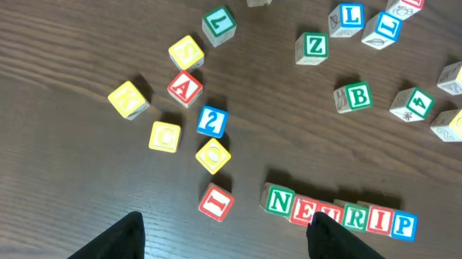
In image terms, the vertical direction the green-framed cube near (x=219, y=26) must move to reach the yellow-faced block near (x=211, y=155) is down.
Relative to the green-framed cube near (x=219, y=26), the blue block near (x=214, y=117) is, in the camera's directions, 0.006 m to the left, 0.105 m down and 0.007 m back.
